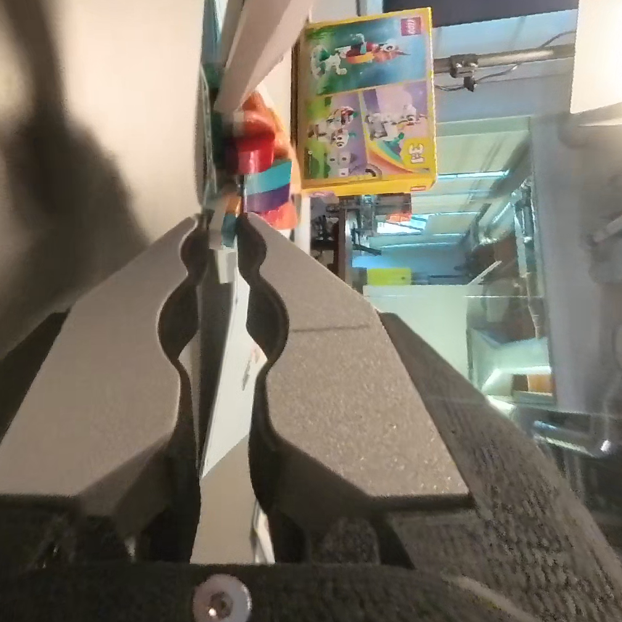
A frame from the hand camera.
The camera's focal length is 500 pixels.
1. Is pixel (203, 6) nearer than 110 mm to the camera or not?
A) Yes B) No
B
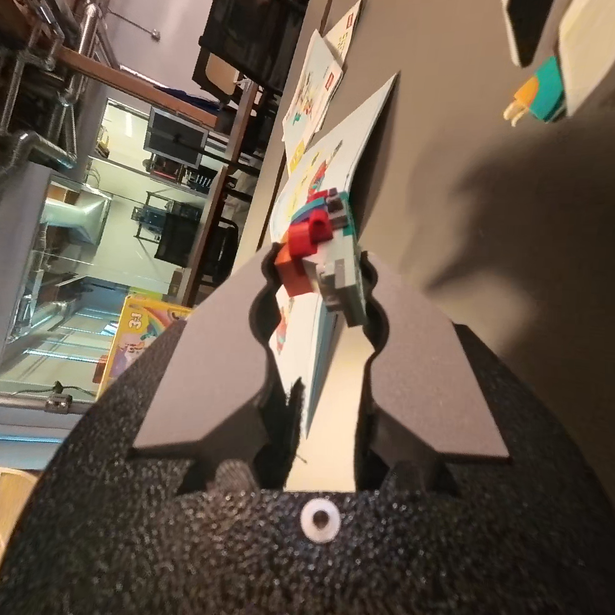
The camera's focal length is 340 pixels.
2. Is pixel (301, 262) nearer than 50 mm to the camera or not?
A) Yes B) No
B
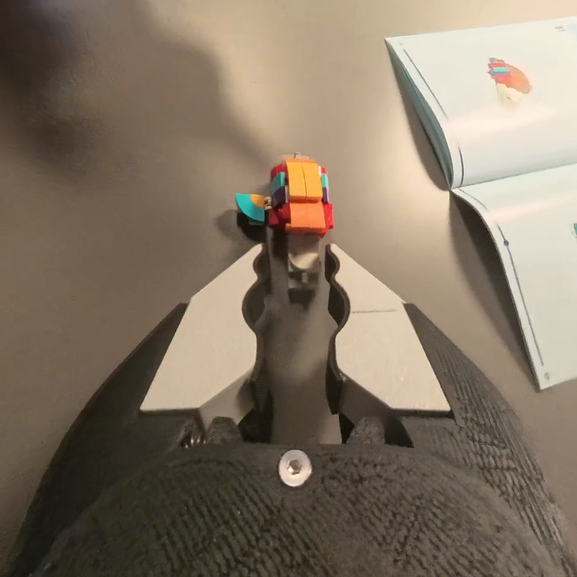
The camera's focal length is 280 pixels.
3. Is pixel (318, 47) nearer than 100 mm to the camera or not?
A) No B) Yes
A
